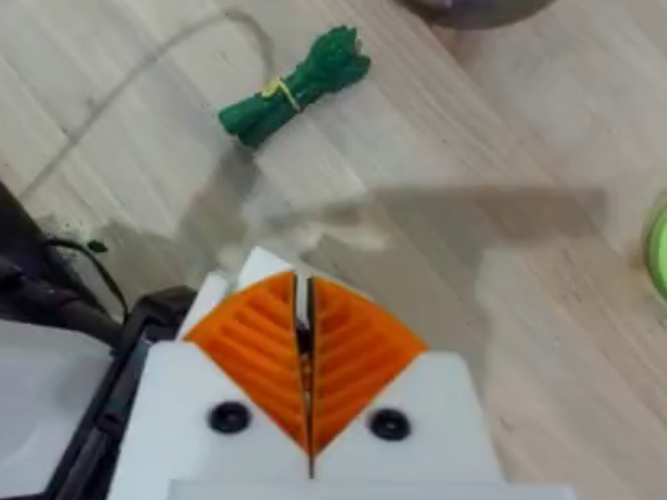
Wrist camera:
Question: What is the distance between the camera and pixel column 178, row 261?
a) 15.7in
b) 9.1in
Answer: a

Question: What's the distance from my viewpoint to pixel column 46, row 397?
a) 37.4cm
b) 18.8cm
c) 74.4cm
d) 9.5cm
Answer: b

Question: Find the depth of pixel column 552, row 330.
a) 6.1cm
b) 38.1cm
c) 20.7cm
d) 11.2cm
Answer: b

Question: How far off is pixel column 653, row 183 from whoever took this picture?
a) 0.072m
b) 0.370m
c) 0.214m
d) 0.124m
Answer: b

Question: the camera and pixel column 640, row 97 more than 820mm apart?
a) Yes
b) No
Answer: b

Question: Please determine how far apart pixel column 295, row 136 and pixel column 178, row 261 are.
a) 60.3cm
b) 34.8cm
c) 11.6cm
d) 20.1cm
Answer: c

